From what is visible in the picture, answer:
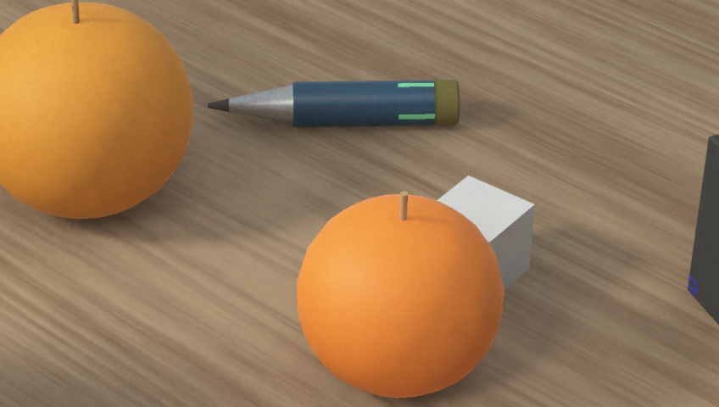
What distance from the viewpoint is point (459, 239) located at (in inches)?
27.29

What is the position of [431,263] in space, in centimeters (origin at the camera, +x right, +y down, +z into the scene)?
(2.3, 1.9, 68.3)

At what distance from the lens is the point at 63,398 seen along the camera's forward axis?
71.6 cm

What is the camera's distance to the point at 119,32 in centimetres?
76.6

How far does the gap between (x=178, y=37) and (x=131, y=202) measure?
145 mm

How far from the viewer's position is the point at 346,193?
0.816 m

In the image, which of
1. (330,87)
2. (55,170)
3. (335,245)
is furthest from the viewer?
(330,87)

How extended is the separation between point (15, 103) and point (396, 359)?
0.174 m

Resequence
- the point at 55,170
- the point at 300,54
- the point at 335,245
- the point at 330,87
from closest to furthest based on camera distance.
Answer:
the point at 335,245
the point at 55,170
the point at 330,87
the point at 300,54

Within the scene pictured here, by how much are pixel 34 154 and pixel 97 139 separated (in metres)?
0.024

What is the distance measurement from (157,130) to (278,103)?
0.089 meters

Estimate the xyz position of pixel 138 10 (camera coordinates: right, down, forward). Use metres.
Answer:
(-0.096, -0.084, 0.924)

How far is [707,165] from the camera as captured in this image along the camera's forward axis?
736 mm

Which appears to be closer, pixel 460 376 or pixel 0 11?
pixel 460 376

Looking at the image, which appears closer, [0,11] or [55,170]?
[55,170]

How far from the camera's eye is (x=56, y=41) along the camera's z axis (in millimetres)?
759

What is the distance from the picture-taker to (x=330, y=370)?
27.95 inches

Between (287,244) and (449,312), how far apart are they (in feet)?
0.399

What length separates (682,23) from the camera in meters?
0.924

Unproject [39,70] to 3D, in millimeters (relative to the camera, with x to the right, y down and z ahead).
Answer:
(-114, -47, 753)

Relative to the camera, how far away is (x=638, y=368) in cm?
73.5

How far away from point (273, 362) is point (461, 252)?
86 mm

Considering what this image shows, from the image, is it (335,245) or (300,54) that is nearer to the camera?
(335,245)
